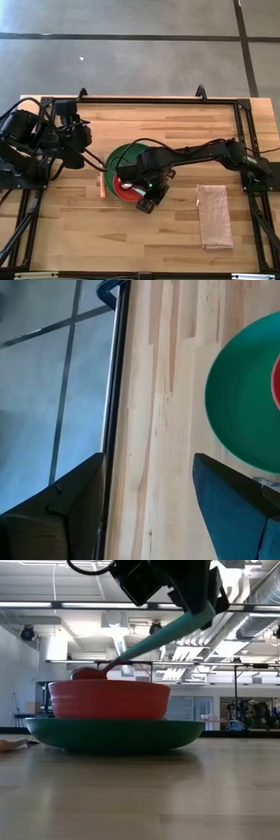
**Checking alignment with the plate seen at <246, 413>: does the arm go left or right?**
Right

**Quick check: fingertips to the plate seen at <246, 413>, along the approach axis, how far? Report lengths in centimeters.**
30.0 cm

